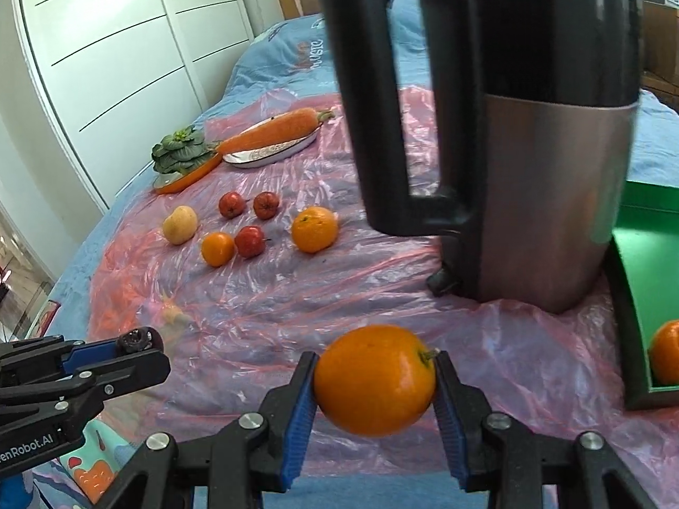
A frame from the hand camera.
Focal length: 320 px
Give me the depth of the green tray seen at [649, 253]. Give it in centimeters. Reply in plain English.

The green tray seen at [649, 253] sits about 21.5cm away.

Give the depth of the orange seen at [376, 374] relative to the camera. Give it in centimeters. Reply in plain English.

That's 9.4cm.

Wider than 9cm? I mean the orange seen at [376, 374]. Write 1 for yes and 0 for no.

0

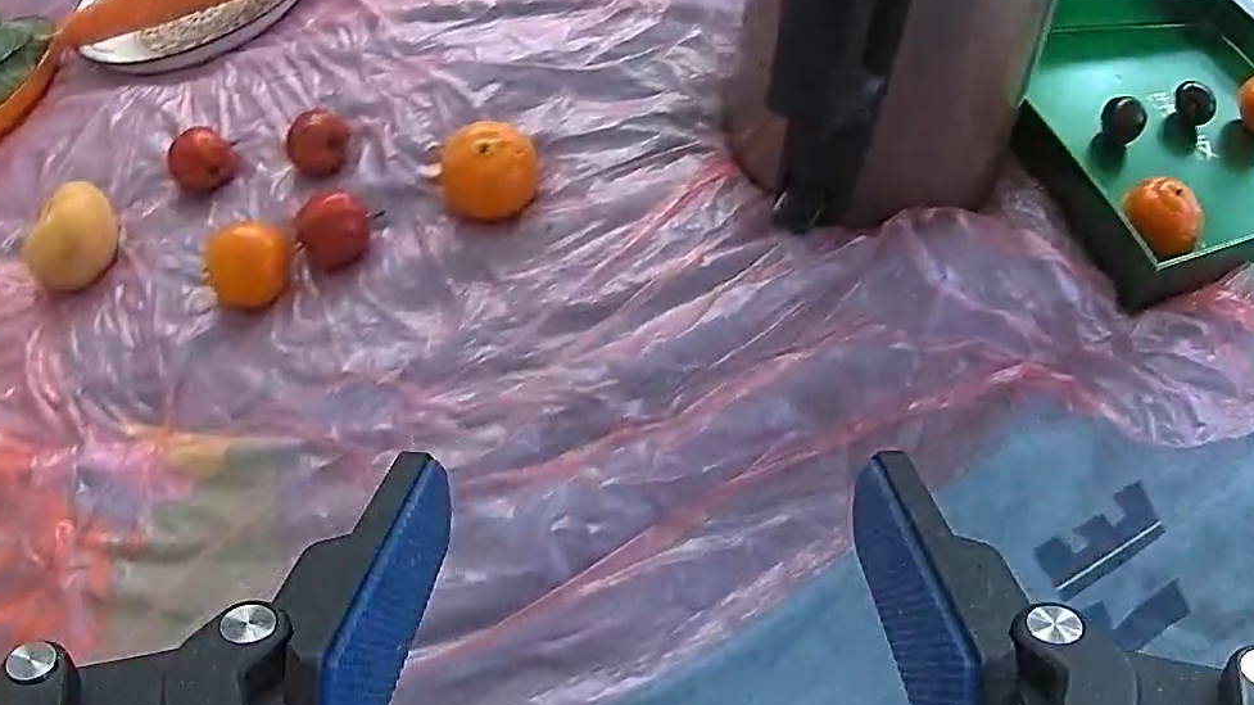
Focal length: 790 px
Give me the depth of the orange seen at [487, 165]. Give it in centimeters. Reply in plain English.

The orange seen at [487, 165] sits about 33.1cm away.

